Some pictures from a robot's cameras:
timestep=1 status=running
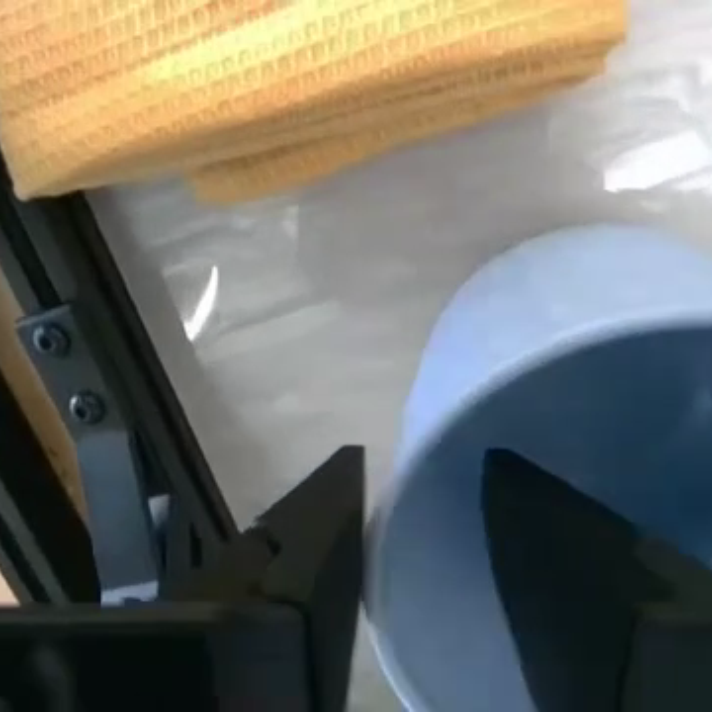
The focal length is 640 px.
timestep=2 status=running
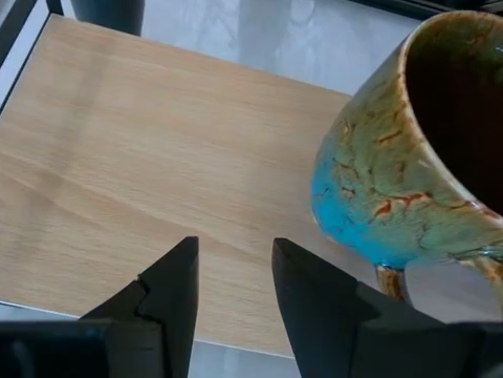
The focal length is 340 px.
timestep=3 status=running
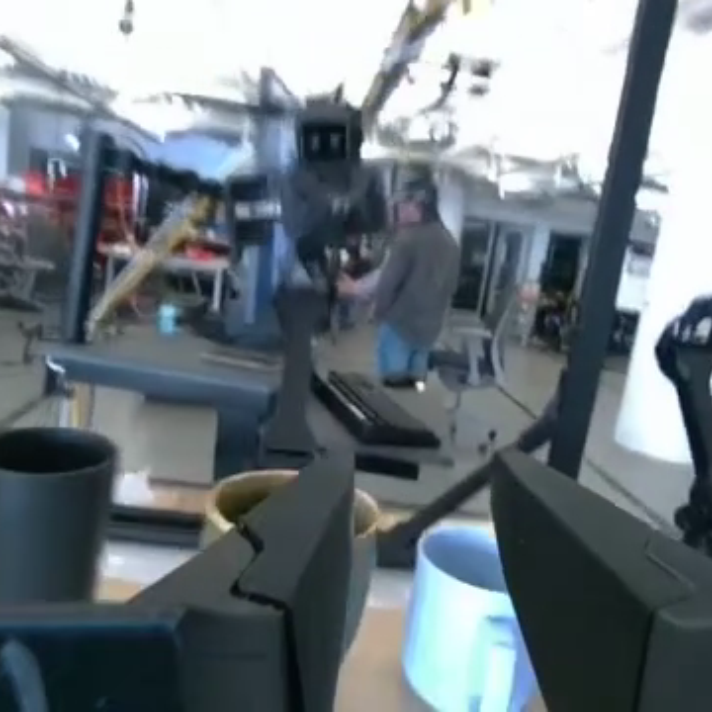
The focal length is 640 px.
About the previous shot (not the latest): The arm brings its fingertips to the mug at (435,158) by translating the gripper 54 millimetres to the right, 32 millimetres up and 4 millimetres back.
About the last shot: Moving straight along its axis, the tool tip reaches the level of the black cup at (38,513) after 184 millimetres.
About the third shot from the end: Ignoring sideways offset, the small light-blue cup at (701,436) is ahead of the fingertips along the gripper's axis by 41 millimetres.
